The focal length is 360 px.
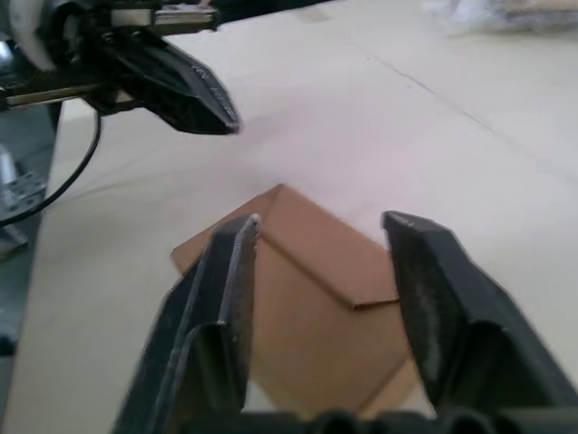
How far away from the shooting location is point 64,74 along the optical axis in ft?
0.546

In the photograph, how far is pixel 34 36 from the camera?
163 mm

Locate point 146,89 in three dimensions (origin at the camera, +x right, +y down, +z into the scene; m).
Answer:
(-0.065, -0.058, 0.160)

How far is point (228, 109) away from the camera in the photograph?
0.513ft

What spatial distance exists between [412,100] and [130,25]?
28.5cm

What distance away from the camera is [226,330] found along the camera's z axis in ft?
0.202

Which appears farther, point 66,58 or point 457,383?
point 66,58

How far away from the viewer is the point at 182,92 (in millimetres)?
153

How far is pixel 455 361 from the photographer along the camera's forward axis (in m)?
0.064

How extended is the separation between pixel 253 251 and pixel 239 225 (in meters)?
0.010

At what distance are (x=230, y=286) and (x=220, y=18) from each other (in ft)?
0.622

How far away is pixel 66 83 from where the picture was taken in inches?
6.55

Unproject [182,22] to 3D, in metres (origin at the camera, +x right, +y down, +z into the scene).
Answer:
(-0.056, -0.103, 0.186)

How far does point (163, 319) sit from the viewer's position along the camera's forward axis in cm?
6.3

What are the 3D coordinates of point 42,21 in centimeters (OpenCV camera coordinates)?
(-11.3, -8.9, 16.0)

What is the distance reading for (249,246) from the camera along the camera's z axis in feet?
0.279

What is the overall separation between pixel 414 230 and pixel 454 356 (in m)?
0.027

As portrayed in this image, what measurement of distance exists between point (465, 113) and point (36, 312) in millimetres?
383

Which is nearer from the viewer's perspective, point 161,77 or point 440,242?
point 440,242

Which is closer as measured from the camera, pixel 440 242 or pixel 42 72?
pixel 440 242
